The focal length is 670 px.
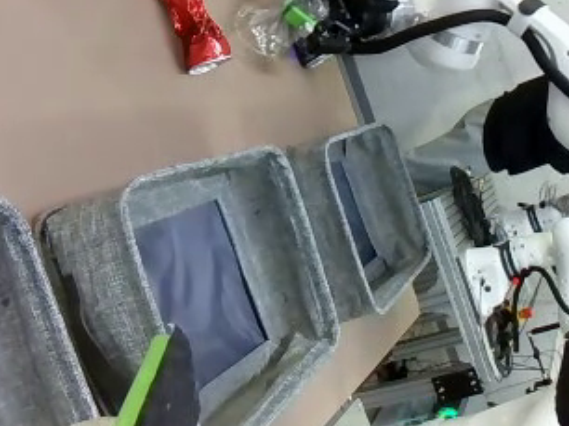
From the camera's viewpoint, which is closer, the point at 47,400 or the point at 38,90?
the point at 47,400

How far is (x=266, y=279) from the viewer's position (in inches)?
28.38

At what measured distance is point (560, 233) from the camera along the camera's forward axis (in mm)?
1897

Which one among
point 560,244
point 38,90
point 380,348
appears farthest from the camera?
point 560,244

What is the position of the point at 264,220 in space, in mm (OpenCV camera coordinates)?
(-21, 8, 716)

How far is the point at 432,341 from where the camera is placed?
2.173 meters

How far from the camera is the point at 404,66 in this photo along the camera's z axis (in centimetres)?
354.8

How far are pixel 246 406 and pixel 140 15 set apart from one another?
0.405 metres

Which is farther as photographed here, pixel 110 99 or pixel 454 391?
pixel 454 391

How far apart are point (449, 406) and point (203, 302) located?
1.735 m

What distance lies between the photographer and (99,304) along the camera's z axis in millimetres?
457

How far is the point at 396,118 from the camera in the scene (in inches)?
142.53

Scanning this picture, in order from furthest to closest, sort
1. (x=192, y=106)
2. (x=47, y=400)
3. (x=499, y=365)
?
(x=499, y=365) > (x=192, y=106) > (x=47, y=400)

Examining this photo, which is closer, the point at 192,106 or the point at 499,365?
the point at 192,106

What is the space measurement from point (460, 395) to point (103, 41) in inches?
72.69

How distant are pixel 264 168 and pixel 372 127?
291 millimetres

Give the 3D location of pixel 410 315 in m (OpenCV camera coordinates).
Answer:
(0.207, 0.172, 1.106)

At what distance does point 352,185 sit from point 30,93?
0.588 meters

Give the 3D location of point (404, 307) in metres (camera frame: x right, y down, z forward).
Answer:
(0.195, 0.157, 1.093)

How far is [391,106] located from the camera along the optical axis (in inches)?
142.56

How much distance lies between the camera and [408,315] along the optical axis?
1.093 meters

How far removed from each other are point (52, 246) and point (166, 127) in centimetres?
22.9

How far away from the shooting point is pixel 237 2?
87.6 cm
